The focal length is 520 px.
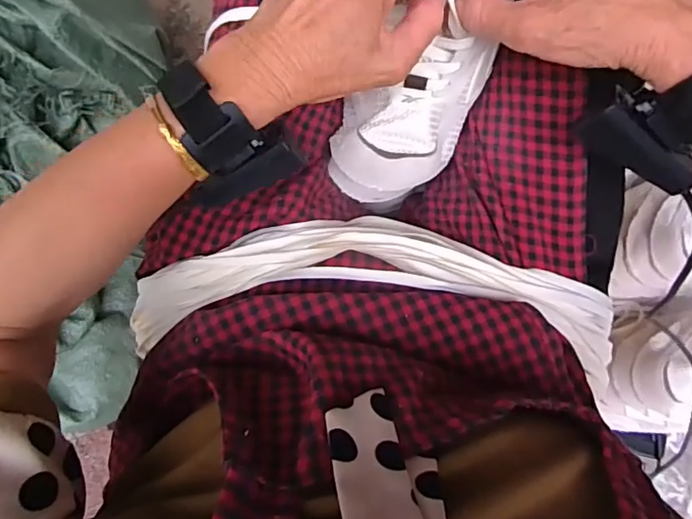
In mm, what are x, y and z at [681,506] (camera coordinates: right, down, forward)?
(462, 342, 750)

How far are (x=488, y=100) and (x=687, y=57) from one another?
14.6 cm

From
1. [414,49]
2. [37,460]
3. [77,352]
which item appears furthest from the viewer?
[77,352]

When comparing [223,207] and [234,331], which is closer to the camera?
[234,331]

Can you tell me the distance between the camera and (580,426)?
0.913 feet

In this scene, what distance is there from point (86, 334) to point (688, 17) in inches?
25.39

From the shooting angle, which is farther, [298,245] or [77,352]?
[77,352]

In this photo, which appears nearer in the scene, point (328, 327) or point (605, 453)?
point (605, 453)

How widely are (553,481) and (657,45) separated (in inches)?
8.38

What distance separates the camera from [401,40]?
28.8 centimetres

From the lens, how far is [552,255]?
1.259 ft

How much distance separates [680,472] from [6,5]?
1023mm

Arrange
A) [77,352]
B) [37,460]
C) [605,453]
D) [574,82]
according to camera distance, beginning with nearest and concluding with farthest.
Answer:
1. [37,460]
2. [605,453]
3. [574,82]
4. [77,352]

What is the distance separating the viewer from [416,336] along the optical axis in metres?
0.32

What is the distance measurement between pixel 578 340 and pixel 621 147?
0.14 m

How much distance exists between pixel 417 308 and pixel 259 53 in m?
0.17

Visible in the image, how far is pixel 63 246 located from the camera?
0.859 feet

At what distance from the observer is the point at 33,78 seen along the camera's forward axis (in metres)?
0.55

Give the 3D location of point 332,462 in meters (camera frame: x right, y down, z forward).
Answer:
(-0.006, 0.086, 0.220)

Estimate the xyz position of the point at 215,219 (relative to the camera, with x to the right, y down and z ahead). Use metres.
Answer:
(-0.096, -0.029, 0.379)

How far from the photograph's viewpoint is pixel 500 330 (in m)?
0.33

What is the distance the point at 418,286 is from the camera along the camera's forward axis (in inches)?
13.66

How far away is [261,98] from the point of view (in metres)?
0.28
